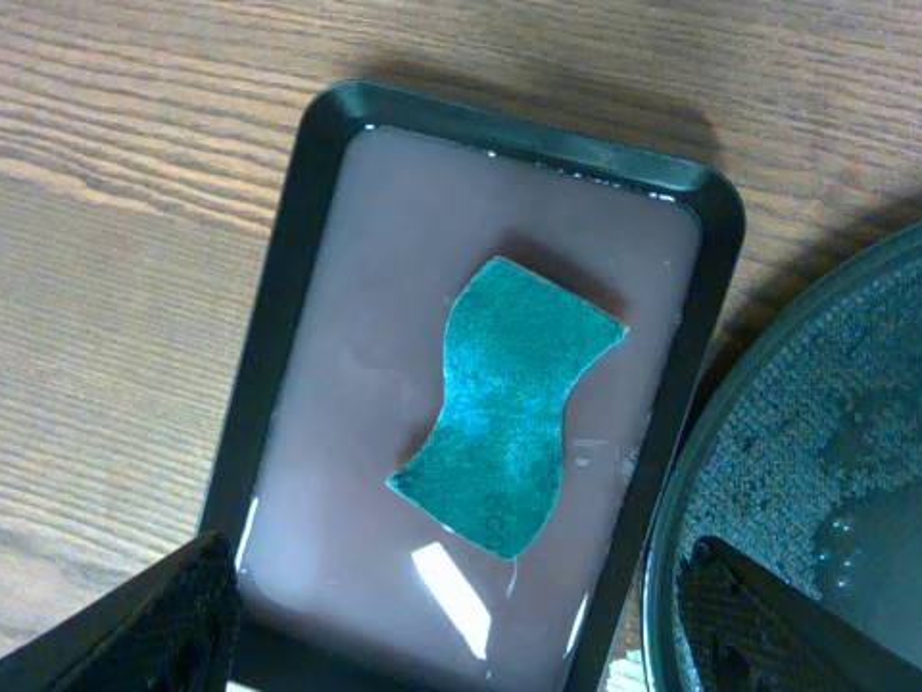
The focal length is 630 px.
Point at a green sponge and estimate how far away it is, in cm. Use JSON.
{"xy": [529, 335], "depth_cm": 26.8}
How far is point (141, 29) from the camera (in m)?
0.320
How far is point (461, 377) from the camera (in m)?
0.275
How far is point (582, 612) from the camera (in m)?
0.297
